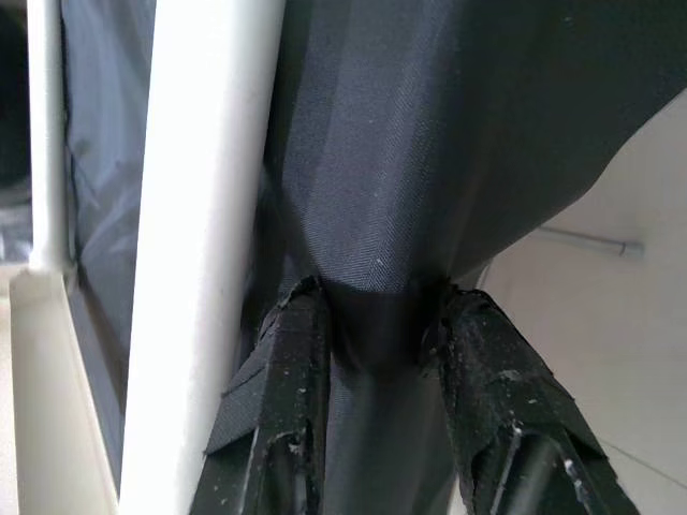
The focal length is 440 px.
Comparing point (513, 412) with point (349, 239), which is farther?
point (349, 239)

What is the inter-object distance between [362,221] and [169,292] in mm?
47

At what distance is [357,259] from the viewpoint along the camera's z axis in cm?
9.2

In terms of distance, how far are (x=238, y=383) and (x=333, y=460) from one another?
0.174 ft

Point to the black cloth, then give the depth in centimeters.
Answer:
[376, 162], 8.6 centimeters

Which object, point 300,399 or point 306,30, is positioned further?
point 306,30

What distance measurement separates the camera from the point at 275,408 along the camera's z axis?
6.2cm

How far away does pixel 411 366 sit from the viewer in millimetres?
97

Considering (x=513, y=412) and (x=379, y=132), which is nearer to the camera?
(x=513, y=412)

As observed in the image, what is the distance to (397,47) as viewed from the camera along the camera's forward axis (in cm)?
7.9

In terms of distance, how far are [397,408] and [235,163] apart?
0.069 metres

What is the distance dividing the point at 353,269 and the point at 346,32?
0.048 meters

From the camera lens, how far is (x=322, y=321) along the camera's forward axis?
8.5 cm

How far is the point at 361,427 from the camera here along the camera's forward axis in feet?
0.342

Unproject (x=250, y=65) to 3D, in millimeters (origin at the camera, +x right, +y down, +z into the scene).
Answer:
(-21, -41, 95)

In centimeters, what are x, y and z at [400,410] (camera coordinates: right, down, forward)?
(1.4, 3.8, 10.4)

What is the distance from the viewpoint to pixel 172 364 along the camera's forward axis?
100mm

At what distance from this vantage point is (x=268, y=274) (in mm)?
110
